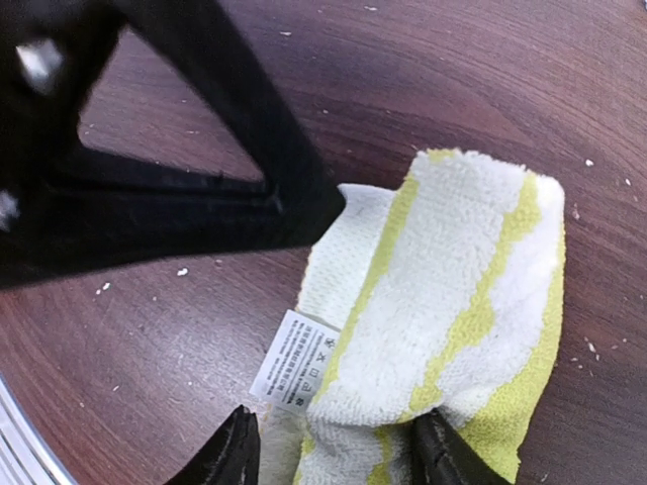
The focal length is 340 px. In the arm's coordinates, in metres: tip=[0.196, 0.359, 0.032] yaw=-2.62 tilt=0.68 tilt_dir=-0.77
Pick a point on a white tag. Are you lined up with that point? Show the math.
White tag: pixel (288, 379)
Spot straight below the gripper: (334, 423)
Offset right in the picture: about -0.017 m
Offset up in the picture: about 0.012 m
Picture right, in the arm's axes = (cos(yaw), sin(yaw)) = (cos(-2.62), sin(-2.62)) = (-0.867, -0.498)
Picture up, in the arm's axes = (-sin(yaw), cos(yaw)) = (0.498, -0.867)
Move = offset right * picture right + offset up * picture up = -0.017 * (-0.867, -0.498) + 0.012 * (0.498, -0.867) = (0.021, -0.002) m
New position = tip + move = (0.196, 0.359) + (0.021, -0.002) = (0.217, 0.357) m
Distance to move = sqrt(0.021^2 + (-0.002)^2) = 0.021 m
Lined up (within 0.02 m)? 0.021 >= 0.02, so no
